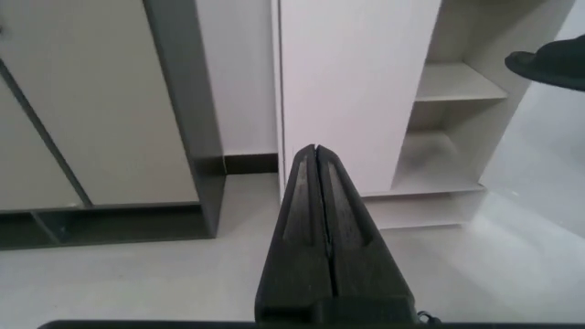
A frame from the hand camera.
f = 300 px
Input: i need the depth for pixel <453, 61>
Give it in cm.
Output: Estimated at 61.2 centimeters.
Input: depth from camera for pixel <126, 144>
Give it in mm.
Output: Looks like 447 millimeters.
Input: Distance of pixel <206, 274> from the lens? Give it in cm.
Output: Roughly 54.5 centimeters.
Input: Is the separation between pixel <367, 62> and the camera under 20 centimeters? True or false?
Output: false
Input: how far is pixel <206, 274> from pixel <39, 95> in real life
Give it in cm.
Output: Roughly 37.3 centimeters.
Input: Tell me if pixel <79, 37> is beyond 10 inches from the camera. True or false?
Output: true
